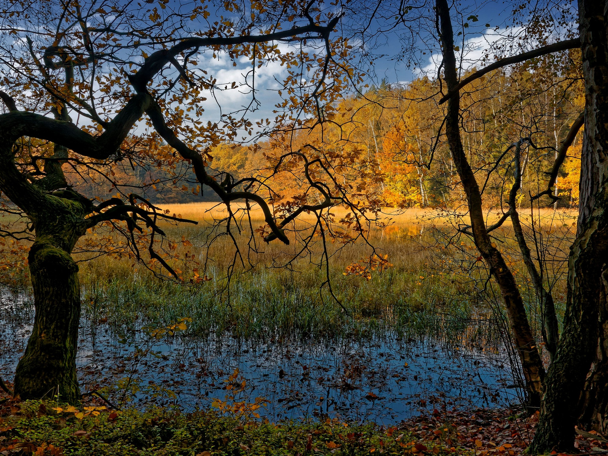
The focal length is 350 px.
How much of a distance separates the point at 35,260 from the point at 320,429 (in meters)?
3.13

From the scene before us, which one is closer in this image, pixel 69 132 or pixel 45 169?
pixel 69 132

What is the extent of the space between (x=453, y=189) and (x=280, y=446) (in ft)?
11.7

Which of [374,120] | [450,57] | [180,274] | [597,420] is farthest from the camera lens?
[374,120]

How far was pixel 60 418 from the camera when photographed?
8.87 ft

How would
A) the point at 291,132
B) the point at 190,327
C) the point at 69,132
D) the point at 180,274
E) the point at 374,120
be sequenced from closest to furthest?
1. the point at 69,132
2. the point at 291,132
3. the point at 190,327
4. the point at 180,274
5. the point at 374,120

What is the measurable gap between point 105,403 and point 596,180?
534 cm

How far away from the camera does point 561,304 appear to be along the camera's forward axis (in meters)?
7.11

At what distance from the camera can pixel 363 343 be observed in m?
6.42

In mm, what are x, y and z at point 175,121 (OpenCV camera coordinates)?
(-1767, -1462, 4767)

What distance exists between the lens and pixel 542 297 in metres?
3.37

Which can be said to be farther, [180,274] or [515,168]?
[180,274]

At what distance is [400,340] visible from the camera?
21.5 feet

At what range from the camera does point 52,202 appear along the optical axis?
3.65 m

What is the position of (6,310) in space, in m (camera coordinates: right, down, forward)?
(-6.52, 1.80, 7.53)

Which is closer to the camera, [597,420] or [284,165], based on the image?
[597,420]

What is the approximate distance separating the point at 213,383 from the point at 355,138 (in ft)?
79.1

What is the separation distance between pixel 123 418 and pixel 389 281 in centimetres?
758

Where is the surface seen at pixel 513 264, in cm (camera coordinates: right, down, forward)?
(488, 86, 823)

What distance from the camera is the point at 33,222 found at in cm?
380

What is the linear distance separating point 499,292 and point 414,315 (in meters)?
2.25

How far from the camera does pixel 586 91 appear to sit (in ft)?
7.40

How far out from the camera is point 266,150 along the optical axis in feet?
20.6
